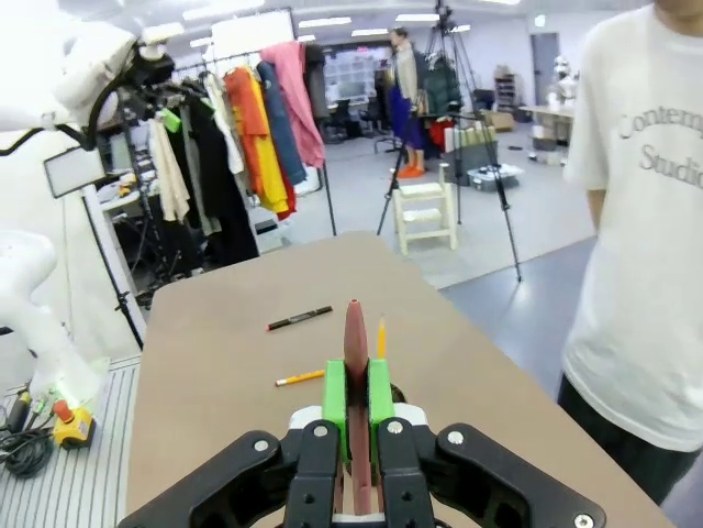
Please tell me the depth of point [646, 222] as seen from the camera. Point [646, 222] is at a depth of 44.1 cm.
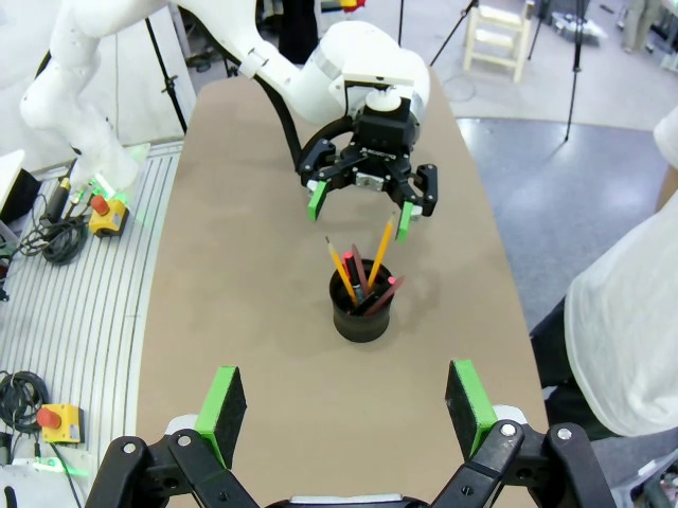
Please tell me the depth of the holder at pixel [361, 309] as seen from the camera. The holder at pixel [361, 309] is at a depth of 50.9 cm.
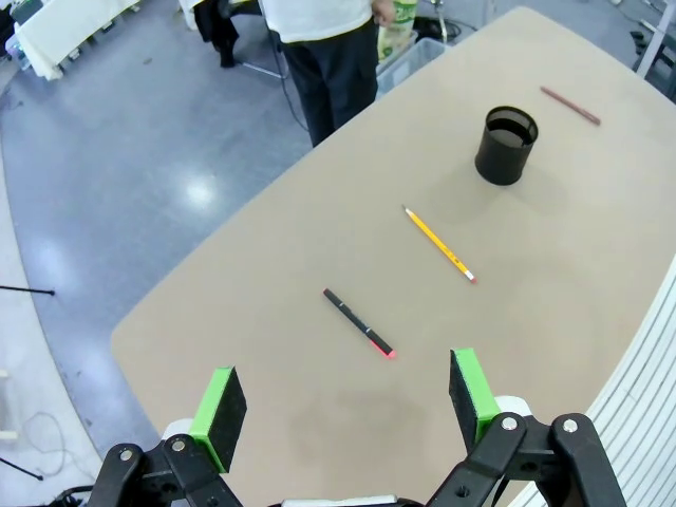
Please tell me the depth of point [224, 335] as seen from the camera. Point [224, 335] is at a depth of 54.5 cm.
